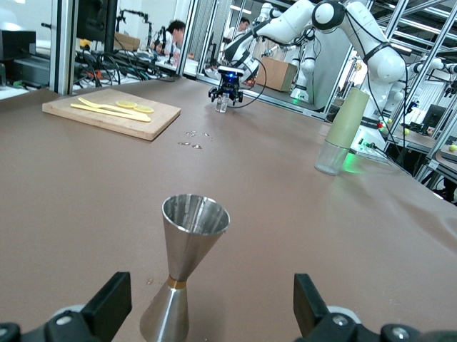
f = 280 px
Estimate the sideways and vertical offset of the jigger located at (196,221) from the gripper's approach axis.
left: 15 mm and up: 24 mm

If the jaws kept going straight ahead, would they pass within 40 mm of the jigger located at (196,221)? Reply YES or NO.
YES

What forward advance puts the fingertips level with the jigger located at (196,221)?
42 mm

